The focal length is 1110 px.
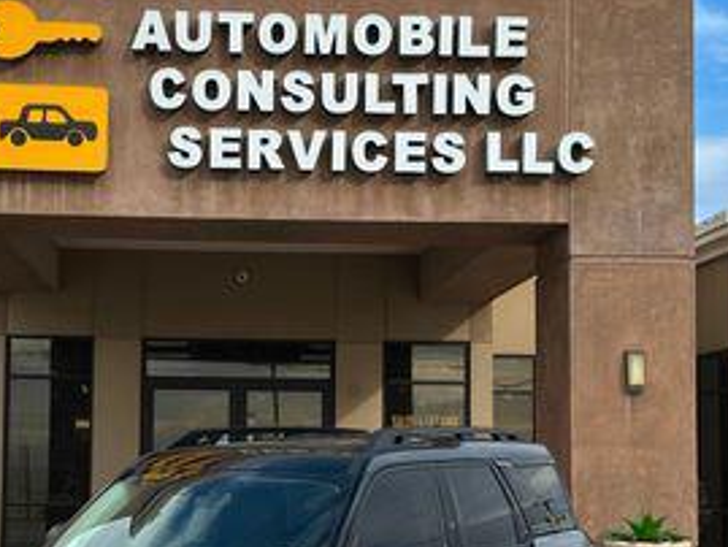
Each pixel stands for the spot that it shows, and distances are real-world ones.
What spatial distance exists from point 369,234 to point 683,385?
3231mm

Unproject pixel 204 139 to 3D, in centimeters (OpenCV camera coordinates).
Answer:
(-143, -119, 1001)

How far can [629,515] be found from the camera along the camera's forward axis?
32.9 feet

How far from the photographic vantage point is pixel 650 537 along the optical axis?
9175 mm

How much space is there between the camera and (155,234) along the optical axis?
10896 millimetres

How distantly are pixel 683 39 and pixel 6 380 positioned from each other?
10151 mm

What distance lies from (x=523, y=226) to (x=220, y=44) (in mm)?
3216

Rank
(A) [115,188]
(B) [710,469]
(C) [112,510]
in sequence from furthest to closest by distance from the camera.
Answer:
(B) [710,469], (A) [115,188], (C) [112,510]

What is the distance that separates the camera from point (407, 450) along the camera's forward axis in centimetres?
546

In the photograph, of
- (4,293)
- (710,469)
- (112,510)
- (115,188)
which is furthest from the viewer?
(710,469)

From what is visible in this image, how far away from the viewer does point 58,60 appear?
32.7 feet

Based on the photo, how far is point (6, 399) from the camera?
15680 mm

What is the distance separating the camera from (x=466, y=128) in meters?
10.4

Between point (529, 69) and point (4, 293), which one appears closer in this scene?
point (529, 69)

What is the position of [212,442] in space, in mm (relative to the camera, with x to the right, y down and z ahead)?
(-854, 953, 6185)

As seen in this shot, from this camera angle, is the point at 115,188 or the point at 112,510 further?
the point at 115,188

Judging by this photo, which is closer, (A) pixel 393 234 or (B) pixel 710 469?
(A) pixel 393 234

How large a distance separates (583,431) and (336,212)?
116 inches

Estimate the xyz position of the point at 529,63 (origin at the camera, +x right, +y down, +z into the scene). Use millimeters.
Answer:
(1461, -1867, 10504)

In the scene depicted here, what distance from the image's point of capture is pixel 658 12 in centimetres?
1067

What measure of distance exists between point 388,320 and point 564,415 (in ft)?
20.3

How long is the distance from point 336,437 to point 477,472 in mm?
832

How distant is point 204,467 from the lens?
17.8 ft
